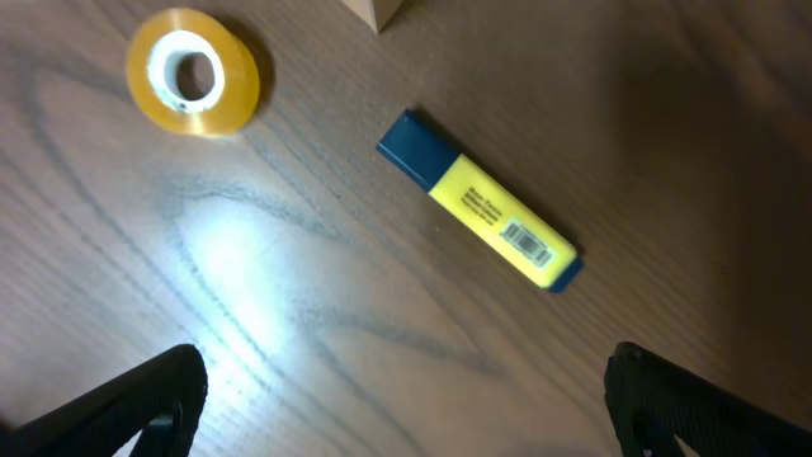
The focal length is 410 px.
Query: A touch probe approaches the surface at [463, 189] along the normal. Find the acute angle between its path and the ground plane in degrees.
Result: About 88 deg.
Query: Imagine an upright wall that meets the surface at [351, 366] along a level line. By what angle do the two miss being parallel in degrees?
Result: About 90 deg.
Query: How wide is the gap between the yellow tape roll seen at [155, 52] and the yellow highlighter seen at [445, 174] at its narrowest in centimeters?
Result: About 6 centimeters.
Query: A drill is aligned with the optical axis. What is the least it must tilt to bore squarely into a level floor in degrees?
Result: About 7 deg.
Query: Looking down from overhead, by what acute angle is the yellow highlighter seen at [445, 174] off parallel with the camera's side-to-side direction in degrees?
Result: About 40 deg.
